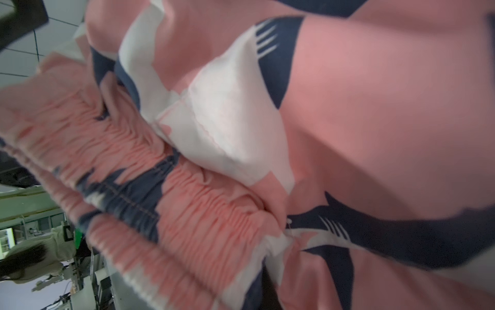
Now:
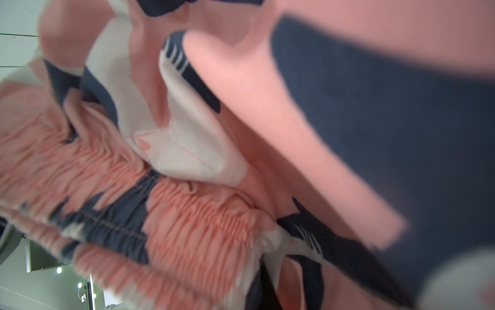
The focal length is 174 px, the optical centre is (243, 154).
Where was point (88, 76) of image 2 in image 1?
moved
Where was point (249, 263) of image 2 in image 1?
moved
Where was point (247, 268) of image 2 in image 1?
moved
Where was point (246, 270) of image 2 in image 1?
moved
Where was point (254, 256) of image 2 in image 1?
moved
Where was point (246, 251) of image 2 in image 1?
moved
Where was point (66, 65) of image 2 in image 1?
moved
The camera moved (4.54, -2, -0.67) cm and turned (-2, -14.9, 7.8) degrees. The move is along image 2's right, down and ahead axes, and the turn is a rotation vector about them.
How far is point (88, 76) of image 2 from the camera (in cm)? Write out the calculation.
Match in image 1: it moved, so can't triangulate
Estimated depth ≈ 6.9 cm
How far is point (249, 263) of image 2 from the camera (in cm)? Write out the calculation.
Match in image 1: it moved, so can't triangulate
Estimated depth ≈ 6.8 cm
